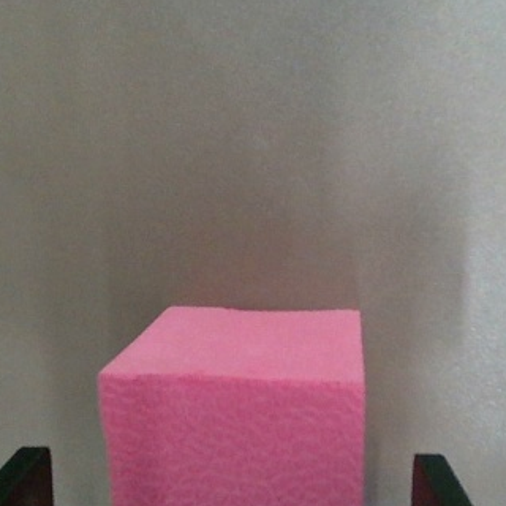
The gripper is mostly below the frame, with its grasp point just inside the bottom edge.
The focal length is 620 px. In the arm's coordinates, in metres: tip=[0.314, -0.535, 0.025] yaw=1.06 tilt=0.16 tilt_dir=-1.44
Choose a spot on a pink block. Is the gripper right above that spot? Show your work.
Pink block: pixel (233, 408)
Spot straight below the gripper: (233, 485)
Error right in the picture ≈ 0.004 m
Error up in the picture ≈ 0.031 m
Picture right, in the arm's axes = (cos(yaw), sin(yaw)) = (cos(1.06), sin(1.06)) = (0.489, 0.872)
Picture up, in the arm's axes = (-sin(yaw), cos(yaw)) = (-0.872, 0.489)
Move = error right × picture right + error up × picture up = 0.004 × (0.489, 0.872) + 0.031 × (-0.872, 0.489) = (-0.025, 0.019) m
Target = tip + move = (0.314, -0.535) + (-0.025, 0.019) = (0.289, -0.516) m
Length of the move = √((-0.025)² + 0.019²) = 0.031 m
Lined up (within 0.02 m)? 0.031 ≥ 0.02, so no
